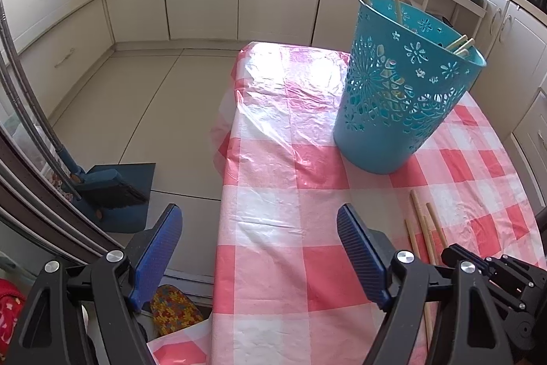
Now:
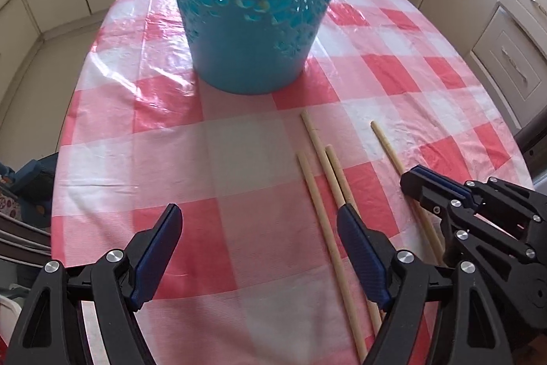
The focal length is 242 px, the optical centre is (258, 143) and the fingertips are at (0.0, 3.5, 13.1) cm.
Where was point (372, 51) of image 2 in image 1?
[446, 146]
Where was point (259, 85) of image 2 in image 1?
[384, 169]
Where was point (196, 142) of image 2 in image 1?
[345, 203]
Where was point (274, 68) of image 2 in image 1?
[398, 160]
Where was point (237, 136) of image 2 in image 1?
[370, 203]
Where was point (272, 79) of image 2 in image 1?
[392, 166]
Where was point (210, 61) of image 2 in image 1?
[355, 145]
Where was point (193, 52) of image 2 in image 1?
[337, 132]
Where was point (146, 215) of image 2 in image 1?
[315, 251]
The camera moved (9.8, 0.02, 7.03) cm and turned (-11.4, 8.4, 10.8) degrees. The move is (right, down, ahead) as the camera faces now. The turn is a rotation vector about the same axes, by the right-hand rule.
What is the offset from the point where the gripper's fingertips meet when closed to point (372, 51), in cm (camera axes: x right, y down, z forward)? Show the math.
Match in image 1: (446, 146)
Lens distortion: too large to triangulate
Depth ≈ 23.2 cm
Right of the camera ≈ 12.6 cm
Down from the camera ≈ -10.1 cm
Offset = (right, down, depth) − fingertips = (12.6, -10.1, 23.2) − (0.0, 3.5, 13.1) = (12.6, -13.6, 10.1) cm
Would closing now pinch that exact spot? no
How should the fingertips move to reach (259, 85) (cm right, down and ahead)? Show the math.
Match in image 1: (384, 169)
Lens distortion: too large to triangulate
Depth ≈ 17.6 cm
Right of the camera = (x − centre x) × depth ÷ focal length = (259 − 258) × 17.6 ÷ 242 = 0.1 cm
Down from the camera = (y − centre y) × depth ÷ focal length = (85 − 143) × 17.6 ÷ 242 = -4.2 cm
Offset = (right, down, depth) − fingertips = (0.1, -4.2, 17.6) − (0.0, 3.5, 13.1) = (0.1, -7.7, 4.5) cm
Would closing now pinch that exact spot? no
